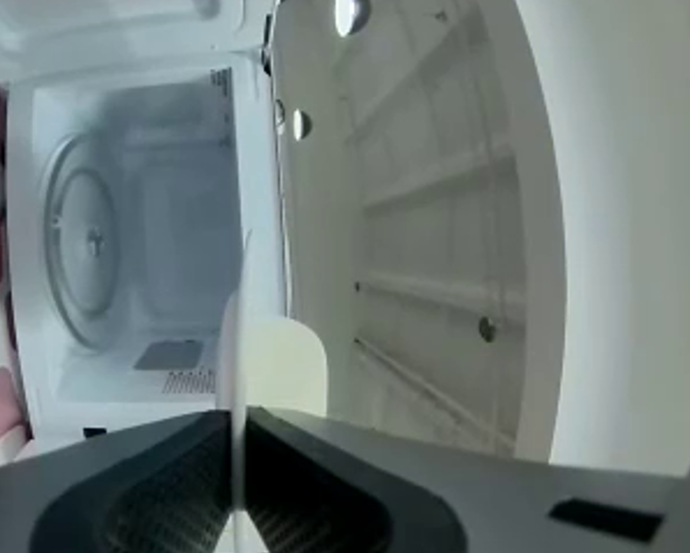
the spot at 431,116 camera distance: 3861mm
the spot at 207,308 depth from viewpoint: 489mm
true distance the spot at 373,332 to the spot at 153,1: 5862mm
spatial distance the spot at 84,424 to the spot at 207,308: 270mm
Distance (the spot at 431,116, the spot at 84,79): 4186mm
distance camera to the spot at 153,1: 159mm
far object the spot at 84,79 vs the spot at 84,424: the spot at 84,424
farther object (the spot at 42,202 | the spot at 373,332): the spot at 373,332
